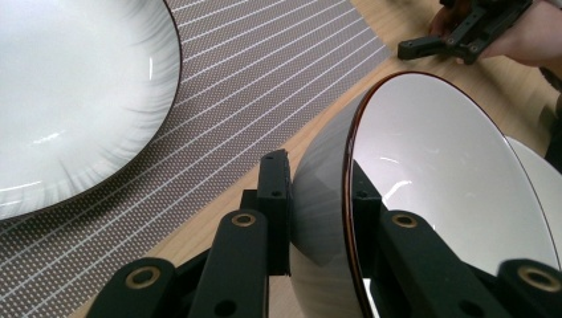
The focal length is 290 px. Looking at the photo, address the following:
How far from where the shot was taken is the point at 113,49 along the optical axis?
17.8 centimetres

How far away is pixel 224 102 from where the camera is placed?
0.684ft

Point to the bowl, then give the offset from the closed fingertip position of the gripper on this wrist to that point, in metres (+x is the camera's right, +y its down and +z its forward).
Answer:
(424, 186), offset (0.079, 0.009, 0.063)

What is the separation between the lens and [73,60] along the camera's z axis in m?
0.169

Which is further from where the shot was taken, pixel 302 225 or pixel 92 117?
pixel 92 117

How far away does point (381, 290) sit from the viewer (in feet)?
0.234

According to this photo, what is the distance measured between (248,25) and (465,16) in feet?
0.783

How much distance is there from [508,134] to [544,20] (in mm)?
133

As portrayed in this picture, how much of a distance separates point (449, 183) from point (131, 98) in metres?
0.199

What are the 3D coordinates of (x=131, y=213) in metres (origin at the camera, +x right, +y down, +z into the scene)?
(-0.085, 0.031, 0.163)

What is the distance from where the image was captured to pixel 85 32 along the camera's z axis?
175 mm

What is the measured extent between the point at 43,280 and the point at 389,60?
32.7cm

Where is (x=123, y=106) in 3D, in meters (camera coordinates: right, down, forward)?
(-0.093, -0.031, 0.170)

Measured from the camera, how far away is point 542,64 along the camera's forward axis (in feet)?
1.085

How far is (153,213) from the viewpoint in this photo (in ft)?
0.549

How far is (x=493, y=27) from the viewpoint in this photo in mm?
271

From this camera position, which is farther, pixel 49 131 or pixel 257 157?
pixel 257 157

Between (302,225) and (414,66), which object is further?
(414,66)
